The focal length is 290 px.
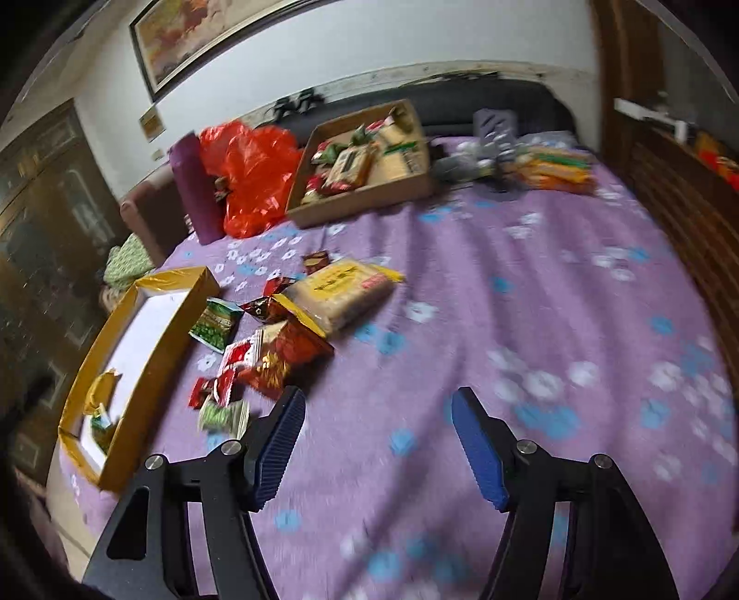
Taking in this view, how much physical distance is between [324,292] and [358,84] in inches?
64.61

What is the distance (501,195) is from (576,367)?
0.278 meters

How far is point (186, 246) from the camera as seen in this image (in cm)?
50.2

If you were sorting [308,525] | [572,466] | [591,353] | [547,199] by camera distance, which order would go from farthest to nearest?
1. [547,199]
2. [591,353]
3. [308,525]
4. [572,466]

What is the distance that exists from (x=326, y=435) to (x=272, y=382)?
0.058 m

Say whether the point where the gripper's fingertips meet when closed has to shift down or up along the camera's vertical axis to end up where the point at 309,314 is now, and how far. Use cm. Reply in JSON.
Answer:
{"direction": "up", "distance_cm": 3.9}

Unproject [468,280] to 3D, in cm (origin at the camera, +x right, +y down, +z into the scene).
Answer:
(8.6, -3.5, 25.5)

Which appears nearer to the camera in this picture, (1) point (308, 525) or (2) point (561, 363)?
(1) point (308, 525)

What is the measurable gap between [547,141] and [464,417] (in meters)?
1.178

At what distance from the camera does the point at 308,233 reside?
1.250ft

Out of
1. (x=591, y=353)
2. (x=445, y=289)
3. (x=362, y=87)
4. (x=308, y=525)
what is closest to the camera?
(x=308, y=525)

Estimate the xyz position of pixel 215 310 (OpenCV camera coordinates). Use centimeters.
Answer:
(-18.4, -0.9, 28.8)

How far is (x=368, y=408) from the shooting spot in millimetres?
202

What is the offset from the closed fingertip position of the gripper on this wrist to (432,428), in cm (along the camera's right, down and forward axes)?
(3.7, 3.8, 5.0)

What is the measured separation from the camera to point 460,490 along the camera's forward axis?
0.482 feet

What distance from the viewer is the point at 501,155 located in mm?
323

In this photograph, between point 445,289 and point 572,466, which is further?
point 445,289

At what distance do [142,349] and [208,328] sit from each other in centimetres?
16.8

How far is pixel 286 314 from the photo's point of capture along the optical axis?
0.266 m

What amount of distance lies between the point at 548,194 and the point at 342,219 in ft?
0.987

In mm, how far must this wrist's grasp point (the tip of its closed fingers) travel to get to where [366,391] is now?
85

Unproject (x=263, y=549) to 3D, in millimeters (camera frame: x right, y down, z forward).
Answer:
(-79, 162, 138)

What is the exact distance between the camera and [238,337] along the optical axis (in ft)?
0.938

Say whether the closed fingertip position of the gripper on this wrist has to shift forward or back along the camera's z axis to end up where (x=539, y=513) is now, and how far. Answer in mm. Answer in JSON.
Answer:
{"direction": "back", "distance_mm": 82}

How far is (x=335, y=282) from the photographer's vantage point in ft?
0.866

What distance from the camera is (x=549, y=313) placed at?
215mm

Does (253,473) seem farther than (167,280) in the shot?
No
